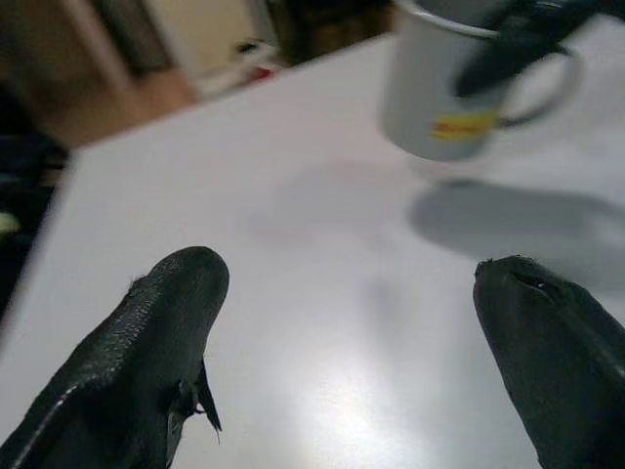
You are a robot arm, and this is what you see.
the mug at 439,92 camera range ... 8.1 inches
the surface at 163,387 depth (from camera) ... 2.5 inches
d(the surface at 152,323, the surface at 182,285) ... 0.5 inches
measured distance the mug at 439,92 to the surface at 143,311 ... 7.4 inches
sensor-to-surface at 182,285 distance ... 3.0 inches
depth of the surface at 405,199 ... 11.3 inches
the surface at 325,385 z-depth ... 8.0 inches
